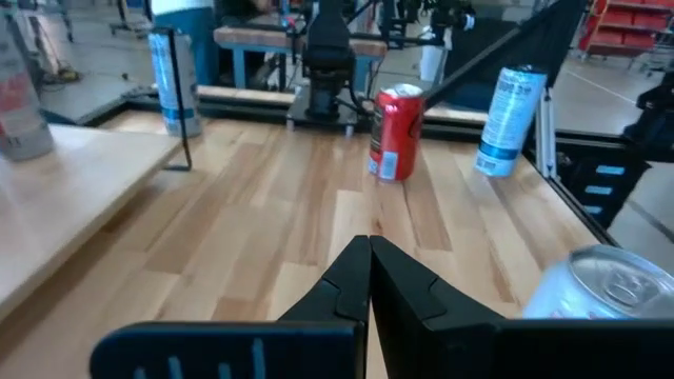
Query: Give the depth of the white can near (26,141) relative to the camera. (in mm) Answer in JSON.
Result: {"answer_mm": 364}
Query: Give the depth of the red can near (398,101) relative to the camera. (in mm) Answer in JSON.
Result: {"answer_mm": 420}
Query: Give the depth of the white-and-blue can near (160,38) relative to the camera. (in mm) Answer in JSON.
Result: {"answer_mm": 475}
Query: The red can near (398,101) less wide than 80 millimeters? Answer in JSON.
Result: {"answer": true}
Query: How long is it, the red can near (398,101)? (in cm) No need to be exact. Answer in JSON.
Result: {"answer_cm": 13}
